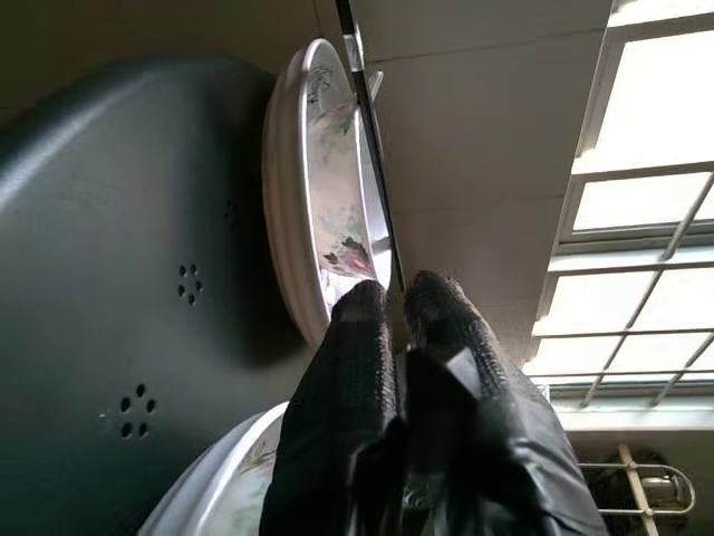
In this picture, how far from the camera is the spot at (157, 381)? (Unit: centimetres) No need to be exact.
approximately 15 centimetres
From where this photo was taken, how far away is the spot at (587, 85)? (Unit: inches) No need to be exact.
approximately 17 inches
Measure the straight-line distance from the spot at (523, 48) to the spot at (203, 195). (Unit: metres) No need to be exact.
approximately 0.34 metres
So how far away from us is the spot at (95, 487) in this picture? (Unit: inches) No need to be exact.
approximately 5 inches
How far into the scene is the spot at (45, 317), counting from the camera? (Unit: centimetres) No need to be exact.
approximately 11 centimetres
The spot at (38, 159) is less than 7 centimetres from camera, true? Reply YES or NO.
NO
